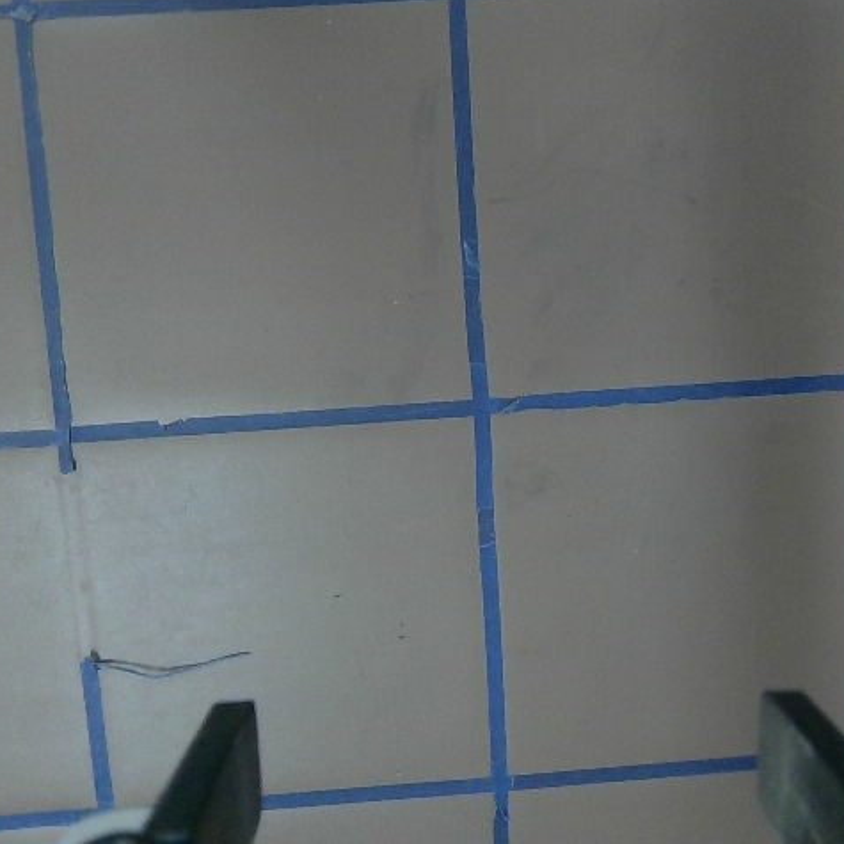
1. If the gripper moves 70 cm in the direction it points, is it still short of the blue tape at (93,693), or not?
[A] No [B] Yes
A
2. Whether the blue tape at (93,693) is to the gripper's right.
[A] Yes [B] No
B
